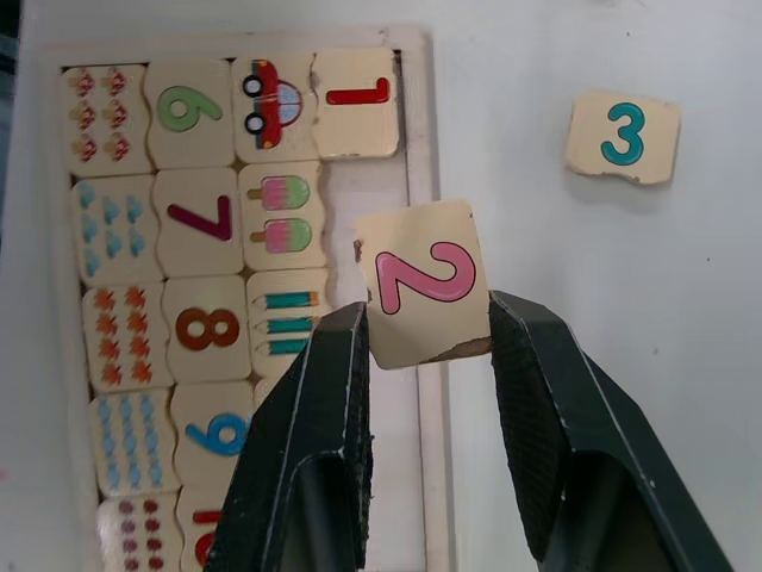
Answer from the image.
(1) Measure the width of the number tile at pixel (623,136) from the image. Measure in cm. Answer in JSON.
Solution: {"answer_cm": 3.7}
